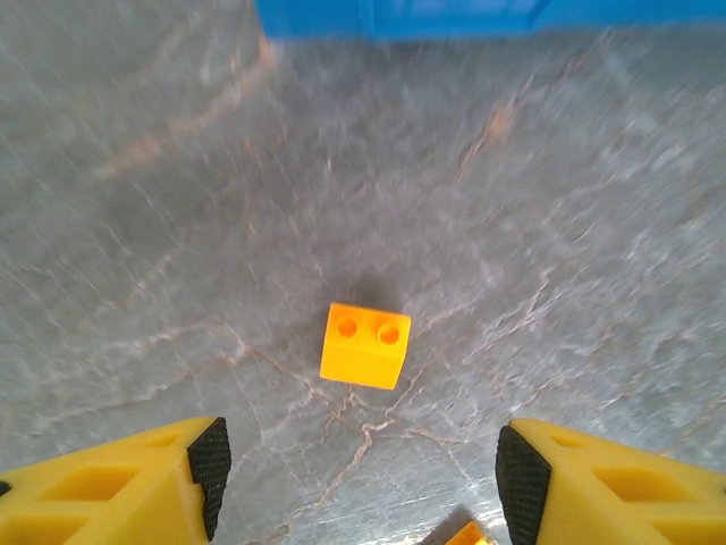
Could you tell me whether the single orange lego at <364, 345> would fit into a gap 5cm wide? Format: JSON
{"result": true}
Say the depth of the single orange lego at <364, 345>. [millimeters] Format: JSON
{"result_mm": 171}
